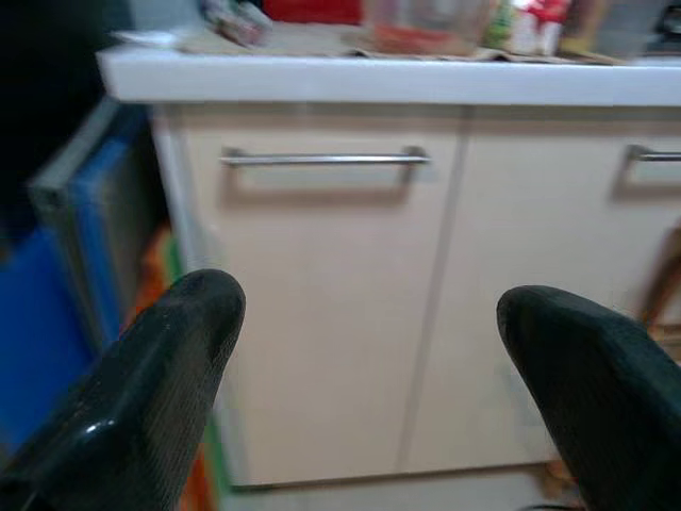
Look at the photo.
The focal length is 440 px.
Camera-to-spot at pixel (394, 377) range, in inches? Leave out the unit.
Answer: 25.9
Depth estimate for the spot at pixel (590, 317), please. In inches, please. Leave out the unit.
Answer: 2.9
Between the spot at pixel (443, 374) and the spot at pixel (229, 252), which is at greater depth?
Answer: spot at pixel (443, 374)
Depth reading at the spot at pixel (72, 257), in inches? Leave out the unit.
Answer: 14.7
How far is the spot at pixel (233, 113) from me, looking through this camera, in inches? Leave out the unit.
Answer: 15.8
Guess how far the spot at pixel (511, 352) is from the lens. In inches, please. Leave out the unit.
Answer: 4.0
